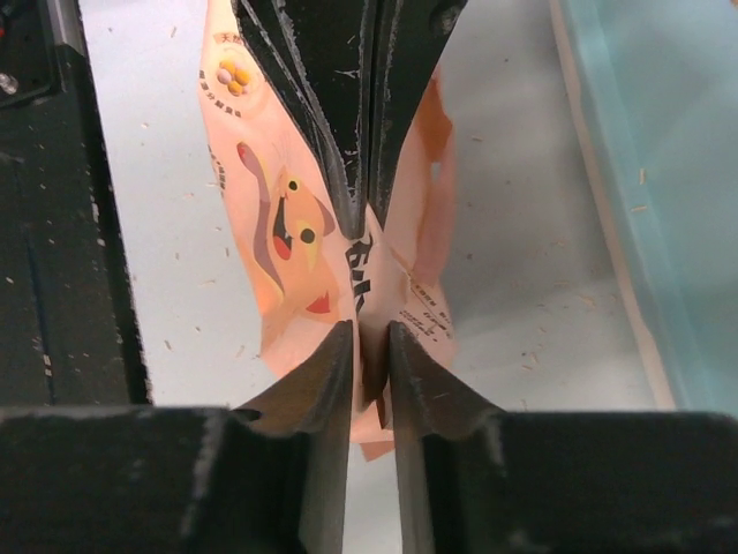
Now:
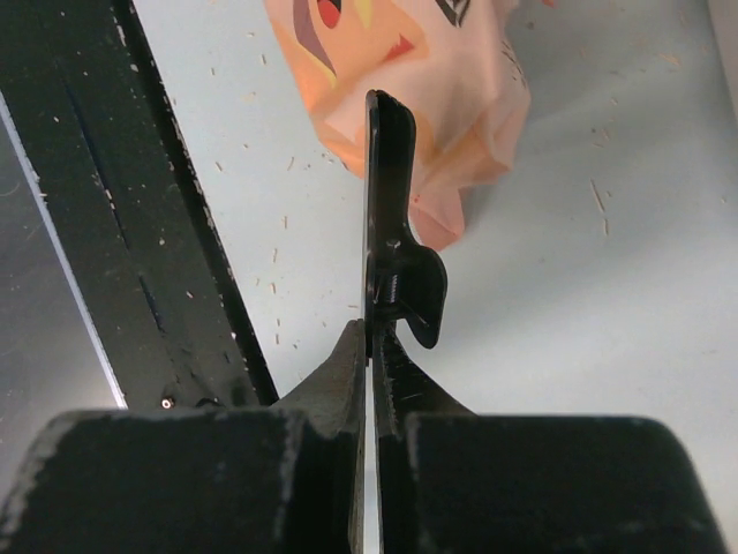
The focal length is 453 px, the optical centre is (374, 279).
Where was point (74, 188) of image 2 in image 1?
[10, 349]
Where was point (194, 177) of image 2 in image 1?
[140, 348]
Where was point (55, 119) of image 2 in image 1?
[9, 279]
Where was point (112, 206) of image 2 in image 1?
[48, 372]
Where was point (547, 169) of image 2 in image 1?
[481, 384]
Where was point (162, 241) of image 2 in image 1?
hidden
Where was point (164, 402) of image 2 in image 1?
out of view
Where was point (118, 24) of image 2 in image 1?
[94, 203]
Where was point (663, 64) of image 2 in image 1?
[581, 303]
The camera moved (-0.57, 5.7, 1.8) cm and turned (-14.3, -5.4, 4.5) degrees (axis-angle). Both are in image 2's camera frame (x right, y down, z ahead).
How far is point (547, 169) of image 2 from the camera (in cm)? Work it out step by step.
In image 1: (481, 384)
Lens distortion: small
Without the rotation = (481, 384) rotated by (14.3, 5.4, -4.5) degrees = (528, 260)
Disparity in y = 260 − 169 = 91 px
Pixels from centre = 260 − 279 = -19 px
Depth = (focal length × move down − pixels from centre × move ahead) / disparity = (453 × 5.7 − (-19) × 1.8) / 91 = (2582.1 − (-34.2)) / 91 = 2616.3 / 91 = 28.8 cm
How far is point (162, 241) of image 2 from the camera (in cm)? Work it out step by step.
In image 1: hidden, so can't triangulate
Depth by eye ≈ 34.7 cm
